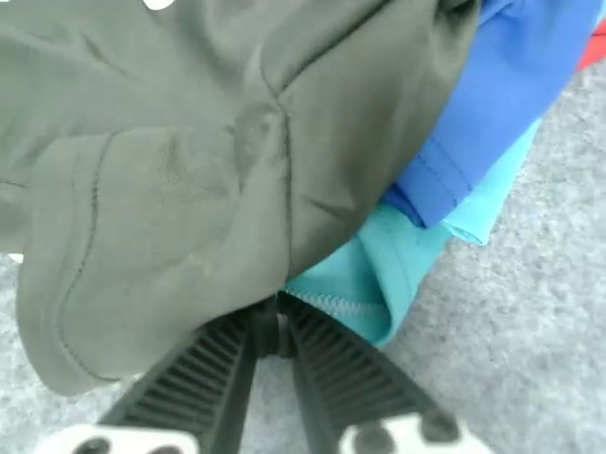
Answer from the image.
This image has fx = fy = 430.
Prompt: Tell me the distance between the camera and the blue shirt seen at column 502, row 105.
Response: 5.5 inches, roughly.

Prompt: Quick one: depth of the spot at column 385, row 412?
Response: Estimated at 3.4 inches.

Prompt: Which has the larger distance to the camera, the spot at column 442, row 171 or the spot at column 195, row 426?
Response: The spot at column 442, row 171, I'd say.

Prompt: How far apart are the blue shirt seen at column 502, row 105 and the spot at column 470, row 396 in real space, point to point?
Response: The distance is about 3.9 inches.

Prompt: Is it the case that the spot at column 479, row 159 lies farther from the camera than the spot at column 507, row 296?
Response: No

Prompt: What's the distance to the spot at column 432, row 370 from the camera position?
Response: Around 6.0 inches.

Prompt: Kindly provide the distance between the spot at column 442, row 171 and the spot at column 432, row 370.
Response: It comes to 2.8 inches.

